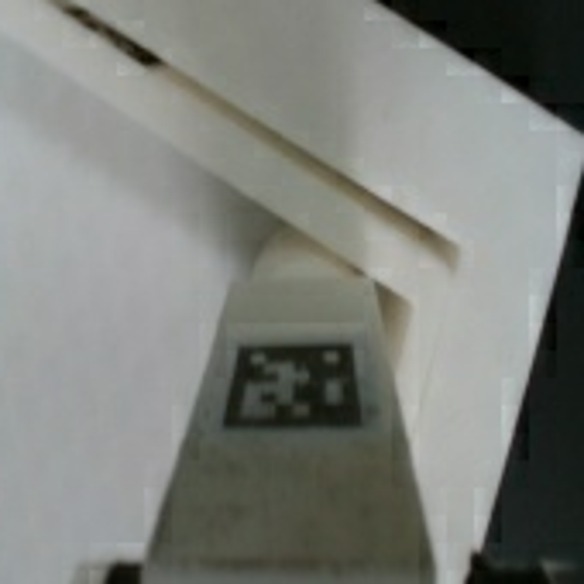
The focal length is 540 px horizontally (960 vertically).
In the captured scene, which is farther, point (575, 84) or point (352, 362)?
point (575, 84)

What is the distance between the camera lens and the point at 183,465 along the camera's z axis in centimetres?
6.7

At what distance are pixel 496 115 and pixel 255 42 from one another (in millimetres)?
50

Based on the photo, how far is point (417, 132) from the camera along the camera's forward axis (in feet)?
0.368

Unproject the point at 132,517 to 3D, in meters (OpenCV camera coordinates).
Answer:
(-0.046, 0.036, 0.154)

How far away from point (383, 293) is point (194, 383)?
0.182 feet

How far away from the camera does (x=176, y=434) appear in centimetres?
15.0

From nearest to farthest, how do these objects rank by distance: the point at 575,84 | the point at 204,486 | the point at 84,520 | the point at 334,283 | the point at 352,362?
1. the point at 204,486
2. the point at 352,362
3. the point at 334,283
4. the point at 575,84
5. the point at 84,520

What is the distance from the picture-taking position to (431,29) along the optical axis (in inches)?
5.30

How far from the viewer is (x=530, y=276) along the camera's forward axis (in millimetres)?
116

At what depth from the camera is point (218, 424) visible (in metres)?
0.073

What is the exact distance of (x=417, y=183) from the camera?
11.4 centimetres

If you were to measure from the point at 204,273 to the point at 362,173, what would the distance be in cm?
4.9

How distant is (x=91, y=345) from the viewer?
0.485ft

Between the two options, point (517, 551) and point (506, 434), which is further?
point (517, 551)

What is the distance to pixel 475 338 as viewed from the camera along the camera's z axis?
0.118 metres

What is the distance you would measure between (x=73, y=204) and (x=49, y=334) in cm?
2.2

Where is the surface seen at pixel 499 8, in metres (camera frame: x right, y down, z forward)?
(0.050, -0.039, 0.133)

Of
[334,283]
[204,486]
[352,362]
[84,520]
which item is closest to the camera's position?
[204,486]

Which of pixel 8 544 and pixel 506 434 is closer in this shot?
pixel 506 434

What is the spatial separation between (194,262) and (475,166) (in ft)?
0.234

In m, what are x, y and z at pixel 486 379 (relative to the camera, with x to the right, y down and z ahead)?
(0.043, 0.011, 0.120)

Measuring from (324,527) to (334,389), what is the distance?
2.1 centimetres
